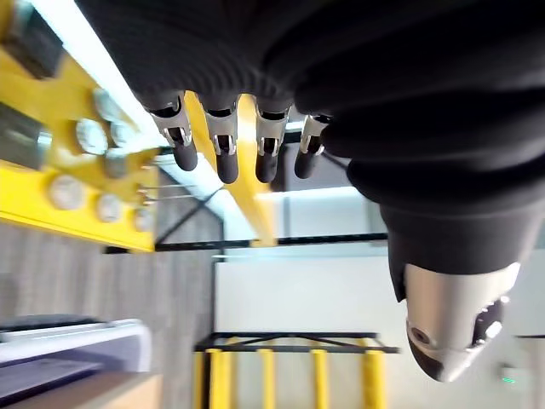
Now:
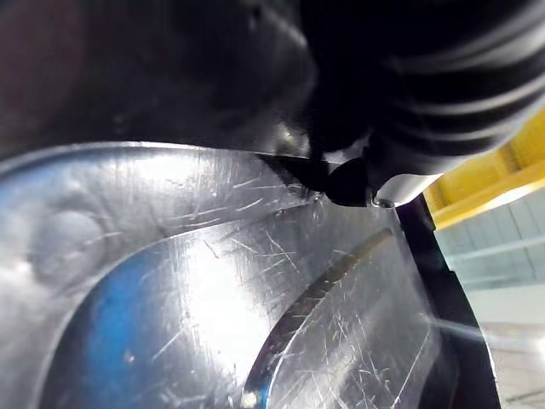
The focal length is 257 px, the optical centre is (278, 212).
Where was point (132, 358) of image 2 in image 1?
out of view
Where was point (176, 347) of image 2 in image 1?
out of view
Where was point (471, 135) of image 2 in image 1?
moved
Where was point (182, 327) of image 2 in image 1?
out of view
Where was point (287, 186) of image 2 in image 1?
out of view
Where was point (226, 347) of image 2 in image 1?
out of view
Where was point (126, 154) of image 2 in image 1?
out of view
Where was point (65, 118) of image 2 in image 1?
out of view
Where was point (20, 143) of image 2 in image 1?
out of view
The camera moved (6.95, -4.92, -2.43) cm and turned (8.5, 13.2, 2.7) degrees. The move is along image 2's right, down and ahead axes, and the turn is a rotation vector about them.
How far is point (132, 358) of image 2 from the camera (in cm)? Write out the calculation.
In image 1: out of view, so can't triangulate
Estimated depth ≈ 6.0 cm
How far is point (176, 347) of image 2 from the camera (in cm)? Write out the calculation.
In image 1: out of view, so can't triangulate
Estimated depth ≈ 6.5 cm
